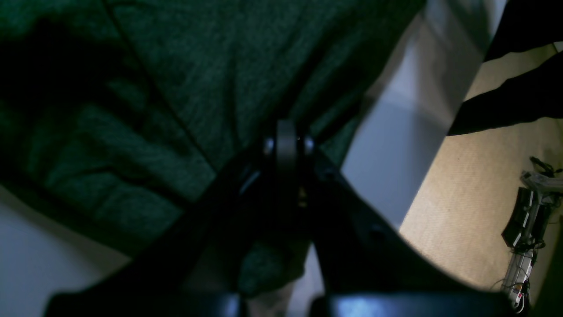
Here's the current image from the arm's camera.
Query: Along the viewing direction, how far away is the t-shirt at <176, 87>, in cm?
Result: 12.2 cm
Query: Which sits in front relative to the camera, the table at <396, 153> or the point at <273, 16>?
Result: the point at <273, 16>
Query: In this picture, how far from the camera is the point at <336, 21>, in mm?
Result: 138 mm
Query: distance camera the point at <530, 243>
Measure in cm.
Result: 132.2 cm
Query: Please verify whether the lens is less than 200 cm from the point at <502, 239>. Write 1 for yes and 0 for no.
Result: 1
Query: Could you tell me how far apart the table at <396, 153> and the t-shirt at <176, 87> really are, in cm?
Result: 14.1 cm
